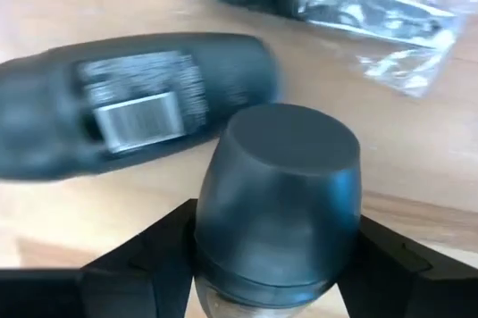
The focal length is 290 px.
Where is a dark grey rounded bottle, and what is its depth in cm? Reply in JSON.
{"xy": [279, 201], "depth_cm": 6.7}
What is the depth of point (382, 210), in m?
0.121
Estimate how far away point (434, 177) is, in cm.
11.1
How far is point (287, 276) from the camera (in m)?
0.071
